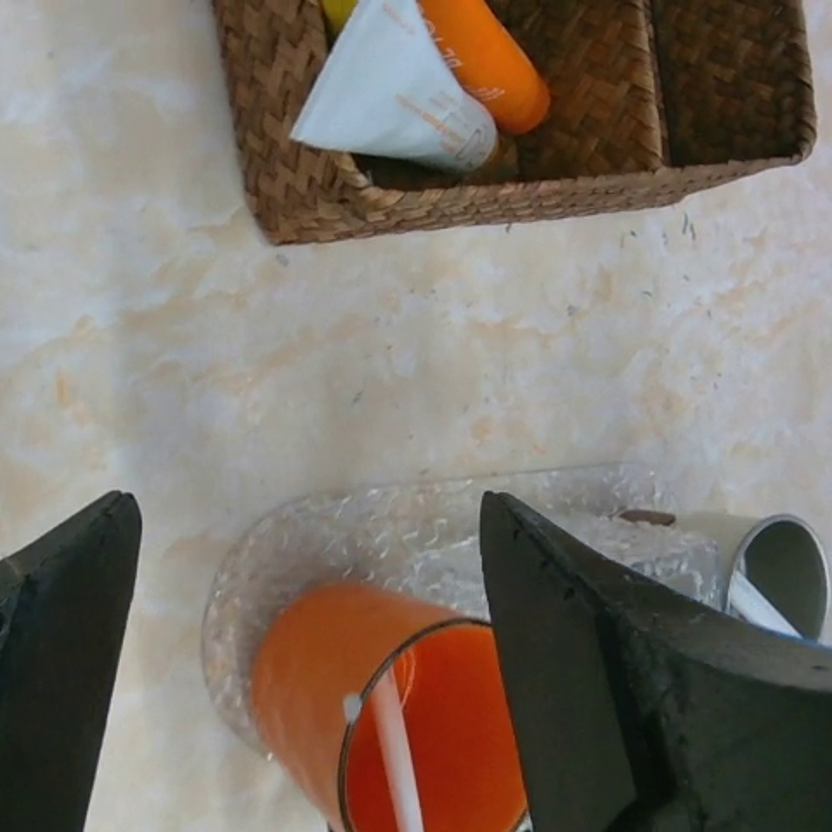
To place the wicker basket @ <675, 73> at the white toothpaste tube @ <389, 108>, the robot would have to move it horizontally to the left in the image.
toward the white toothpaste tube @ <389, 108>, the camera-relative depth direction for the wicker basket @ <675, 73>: closer
